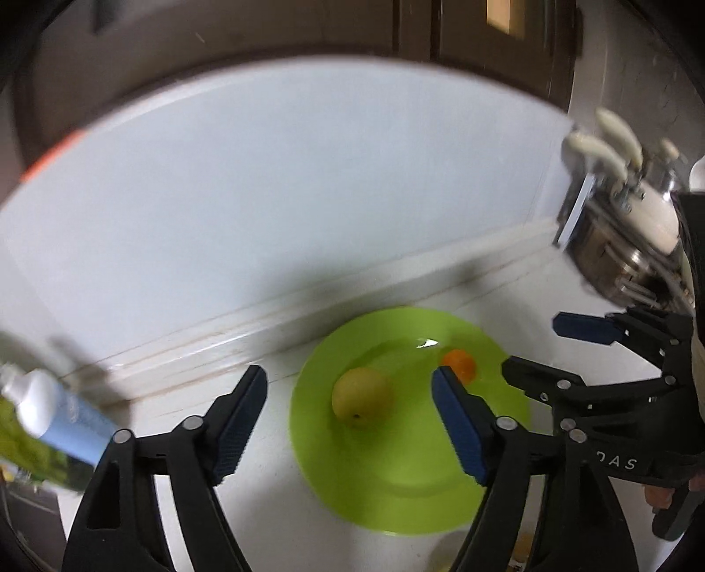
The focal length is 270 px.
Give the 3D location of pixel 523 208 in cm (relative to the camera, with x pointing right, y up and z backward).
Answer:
(25.0, 13.0, -31.4)

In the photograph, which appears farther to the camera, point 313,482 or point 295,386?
point 295,386

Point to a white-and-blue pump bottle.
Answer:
(53, 418)

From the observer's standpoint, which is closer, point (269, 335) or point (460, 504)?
point (460, 504)

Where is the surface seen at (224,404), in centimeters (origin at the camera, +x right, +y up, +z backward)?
(-4.4, -3.7, -8.4)

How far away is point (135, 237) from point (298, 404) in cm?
18.3

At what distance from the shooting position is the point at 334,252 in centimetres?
23.3

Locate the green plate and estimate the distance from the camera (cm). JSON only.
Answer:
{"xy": [410, 480], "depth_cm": 18.1}

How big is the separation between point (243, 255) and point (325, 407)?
5.57 inches

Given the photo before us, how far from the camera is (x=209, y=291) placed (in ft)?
0.659

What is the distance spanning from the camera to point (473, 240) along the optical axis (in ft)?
1.014

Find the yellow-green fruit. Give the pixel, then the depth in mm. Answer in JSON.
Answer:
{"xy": [361, 397], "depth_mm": 191}

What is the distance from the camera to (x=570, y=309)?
307 millimetres

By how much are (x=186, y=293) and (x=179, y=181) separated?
3.70 inches

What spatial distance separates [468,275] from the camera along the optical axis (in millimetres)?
332

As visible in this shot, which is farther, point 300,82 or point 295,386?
point 295,386

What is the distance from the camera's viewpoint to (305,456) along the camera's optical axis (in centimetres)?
18.5

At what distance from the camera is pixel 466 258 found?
305 mm

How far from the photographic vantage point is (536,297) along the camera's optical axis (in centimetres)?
32.4

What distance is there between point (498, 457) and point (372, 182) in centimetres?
19.6
